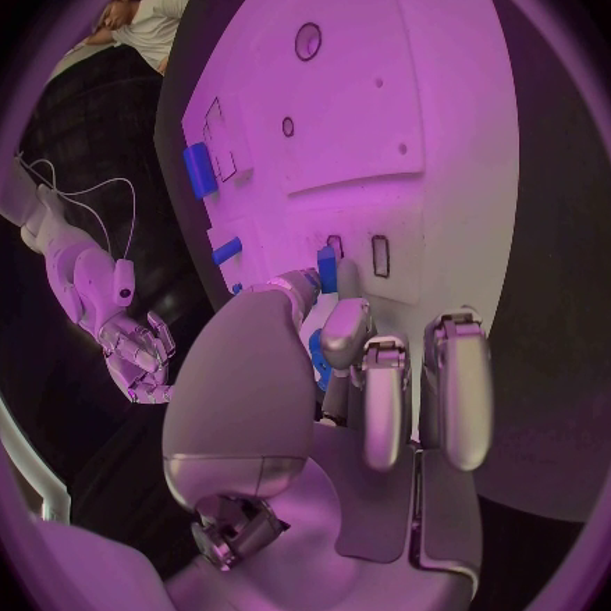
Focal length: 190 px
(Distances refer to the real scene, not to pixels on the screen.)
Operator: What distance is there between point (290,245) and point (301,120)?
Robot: Around 9.6 centimetres.
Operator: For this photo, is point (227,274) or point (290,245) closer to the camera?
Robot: Point (290,245).
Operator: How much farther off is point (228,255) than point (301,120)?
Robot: Around 12.0 centimetres.
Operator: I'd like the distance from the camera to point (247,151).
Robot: Around 16.1 centimetres.
